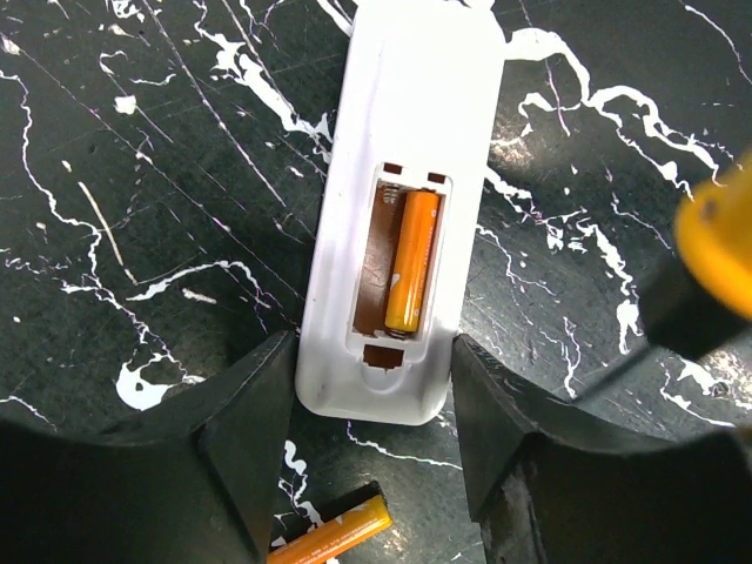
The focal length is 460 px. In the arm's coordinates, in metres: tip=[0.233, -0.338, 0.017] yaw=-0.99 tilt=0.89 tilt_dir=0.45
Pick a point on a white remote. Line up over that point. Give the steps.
White remote: at (404, 106)
Where the gripper would land: (371, 345)
Gap right in the image ~ 0.007 m
Gap up in the image ~ 0.072 m
Image right, in the arm's axes = (cos(yaw), sin(yaw)) = (cos(-0.99), sin(-0.99)) = (0.549, -0.836)
Image up, in the arm's axes = (-sin(yaw), cos(yaw)) = (0.836, 0.549)
Move = gap right * image right + gap up * image up = 0.007 * (0.549, -0.836) + 0.072 * (0.836, 0.549) = (0.064, 0.034) m
Target = tip + move = (0.233, -0.338) + (0.064, 0.034) = (0.297, -0.304) m
Distance to move = sqrt(0.064**2 + 0.034**2) = 0.072 m
Already lined up (within 0.02 m)? 0.072 >= 0.02, so no
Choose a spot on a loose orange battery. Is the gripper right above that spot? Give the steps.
Loose orange battery: at (335, 535)
Where the gripper would land: (371, 345)
Gap right in the image ~ -0.010 m
Gap up in the image ~ -0.063 m
Image right, in the arm's axes = (cos(yaw), sin(yaw)) = (cos(-0.99), sin(-0.99)) = (0.549, -0.836)
Image up, in the arm's axes = (-sin(yaw), cos(yaw)) = (0.836, 0.549)
Move = gap right * image right + gap up * image up = -0.010 * (0.549, -0.836) + (-0.063) * (0.836, 0.549) = (-0.058, -0.026) m
Target = tip + move = (0.233, -0.338) + (-0.058, -0.026) = (0.175, -0.364) m
Distance to move = sqrt((-0.058)**2 + (-0.026)**2) = 0.064 m
Lined up (within 0.02 m)? 0.064 >= 0.02, so no
